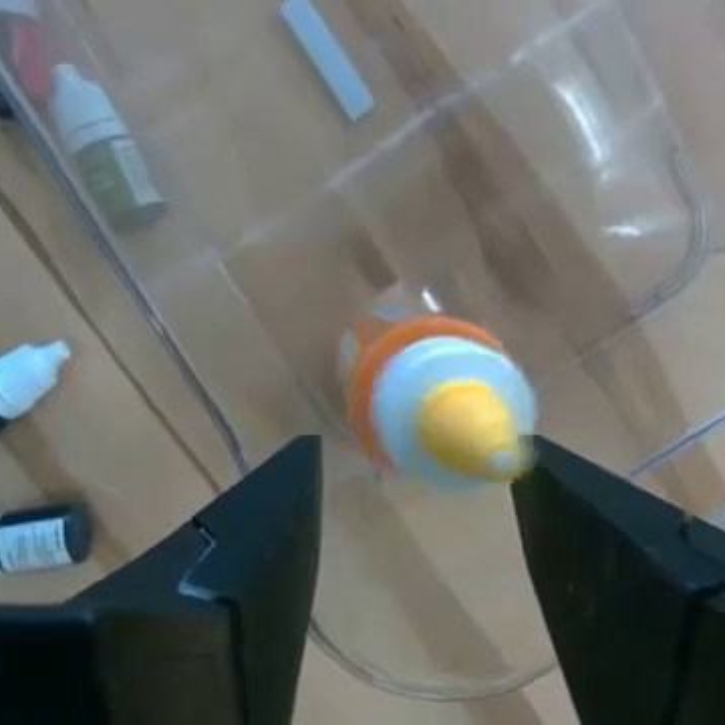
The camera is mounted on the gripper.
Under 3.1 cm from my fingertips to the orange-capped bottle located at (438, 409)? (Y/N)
Y
